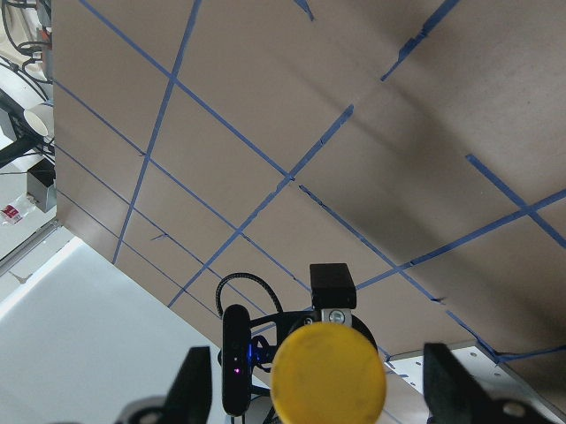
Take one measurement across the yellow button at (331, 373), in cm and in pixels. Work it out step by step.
Real span ≈ 4.1 cm
Edges: (271, 373), (384, 373)
Span in the image = 384 − 271 = 113 px
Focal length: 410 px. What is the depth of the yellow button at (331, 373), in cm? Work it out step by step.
Distance from the camera = focal length × real span / span in the image = 410 × 4.1 / 113 = 14.9 cm
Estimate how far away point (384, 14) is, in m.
0.422
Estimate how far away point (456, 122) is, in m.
0.463
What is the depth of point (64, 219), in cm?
129.3
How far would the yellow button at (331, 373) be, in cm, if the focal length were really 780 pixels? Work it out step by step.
Distance from the camera = focal length × real span / span in the image = 780 × 4.1 / 113 = 28.3 cm
